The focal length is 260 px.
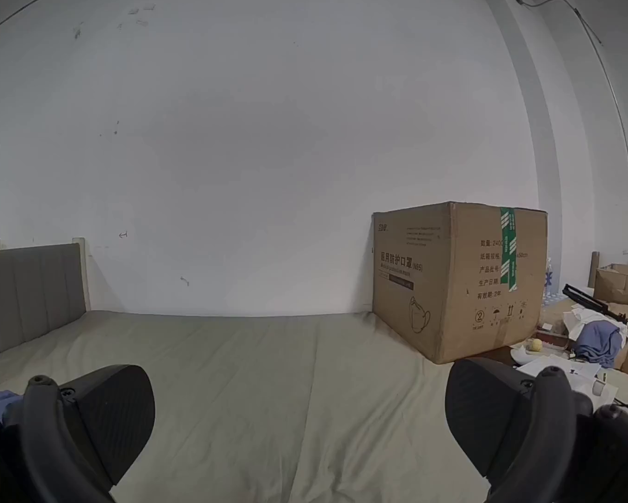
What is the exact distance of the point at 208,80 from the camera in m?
1.088

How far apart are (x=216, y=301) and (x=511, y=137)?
2.119 meters

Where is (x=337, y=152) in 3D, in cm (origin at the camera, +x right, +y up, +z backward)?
(12.0, 48.5, -122.9)

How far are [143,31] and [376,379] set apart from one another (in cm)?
206.9

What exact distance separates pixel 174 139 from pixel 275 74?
611 mm

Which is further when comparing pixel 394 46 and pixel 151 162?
pixel 394 46

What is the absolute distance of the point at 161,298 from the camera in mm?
1136

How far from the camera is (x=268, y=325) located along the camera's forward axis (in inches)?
43.21

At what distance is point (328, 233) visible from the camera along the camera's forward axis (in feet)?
4.120

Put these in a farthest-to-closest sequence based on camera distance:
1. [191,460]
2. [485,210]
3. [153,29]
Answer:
[153,29] > [485,210] > [191,460]

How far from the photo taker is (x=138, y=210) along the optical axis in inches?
42.77

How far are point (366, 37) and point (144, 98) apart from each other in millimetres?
1305

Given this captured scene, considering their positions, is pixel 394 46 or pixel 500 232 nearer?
pixel 500 232

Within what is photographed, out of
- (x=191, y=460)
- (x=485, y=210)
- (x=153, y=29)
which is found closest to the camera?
(x=191, y=460)

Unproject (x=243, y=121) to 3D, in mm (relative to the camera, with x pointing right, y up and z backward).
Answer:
(-334, 626, -1141)

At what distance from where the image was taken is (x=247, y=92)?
1130mm

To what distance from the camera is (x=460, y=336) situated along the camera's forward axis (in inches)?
28.54

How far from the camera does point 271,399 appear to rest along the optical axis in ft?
1.844

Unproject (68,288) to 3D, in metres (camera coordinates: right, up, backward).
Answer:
(-1.151, -0.192, -0.872)

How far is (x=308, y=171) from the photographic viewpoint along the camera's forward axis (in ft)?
3.989

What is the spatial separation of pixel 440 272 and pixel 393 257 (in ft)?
1.114

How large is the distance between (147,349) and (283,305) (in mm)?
656

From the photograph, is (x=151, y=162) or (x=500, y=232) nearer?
(x=500, y=232)
